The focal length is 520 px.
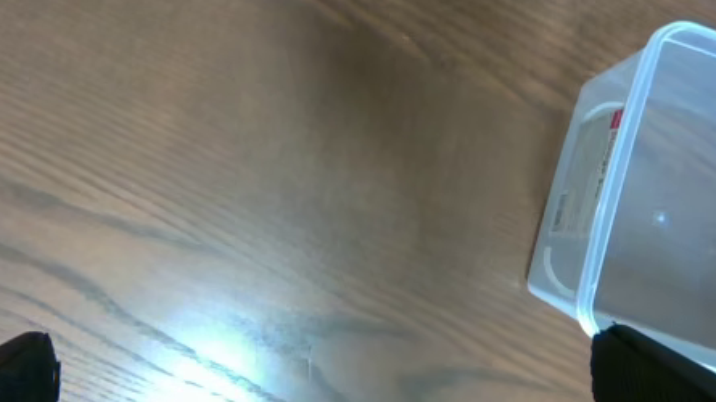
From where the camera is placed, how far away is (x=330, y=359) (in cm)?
36.3

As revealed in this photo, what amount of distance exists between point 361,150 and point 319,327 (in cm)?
12.5

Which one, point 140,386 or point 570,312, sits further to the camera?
point 140,386

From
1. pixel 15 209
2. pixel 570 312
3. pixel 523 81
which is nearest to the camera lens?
pixel 570 312

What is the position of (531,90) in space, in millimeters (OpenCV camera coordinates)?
(128, -81, 384)

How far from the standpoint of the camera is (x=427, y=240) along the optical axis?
373 millimetres

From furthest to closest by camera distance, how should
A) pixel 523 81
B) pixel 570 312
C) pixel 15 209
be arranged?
pixel 523 81 → pixel 15 209 → pixel 570 312

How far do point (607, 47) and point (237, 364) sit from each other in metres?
0.353

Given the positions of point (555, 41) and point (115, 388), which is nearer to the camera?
point (115, 388)

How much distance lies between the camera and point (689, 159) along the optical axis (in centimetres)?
39.5

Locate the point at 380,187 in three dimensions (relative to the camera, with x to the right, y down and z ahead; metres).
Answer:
(0.016, -0.010, 0.369)

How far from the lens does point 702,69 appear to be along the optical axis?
348mm

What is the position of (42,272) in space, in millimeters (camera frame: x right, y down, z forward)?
(-210, 48, 343)

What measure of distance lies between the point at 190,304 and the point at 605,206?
265 millimetres

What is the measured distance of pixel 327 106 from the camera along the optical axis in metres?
0.366

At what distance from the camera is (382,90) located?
0.370 m

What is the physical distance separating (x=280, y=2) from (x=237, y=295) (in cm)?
20.7

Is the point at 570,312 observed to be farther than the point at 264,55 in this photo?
No

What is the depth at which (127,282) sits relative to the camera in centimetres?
34.9

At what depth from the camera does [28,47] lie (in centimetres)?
34.3

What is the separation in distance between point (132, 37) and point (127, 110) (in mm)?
51

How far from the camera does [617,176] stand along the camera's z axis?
28.8cm

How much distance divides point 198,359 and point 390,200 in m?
0.169
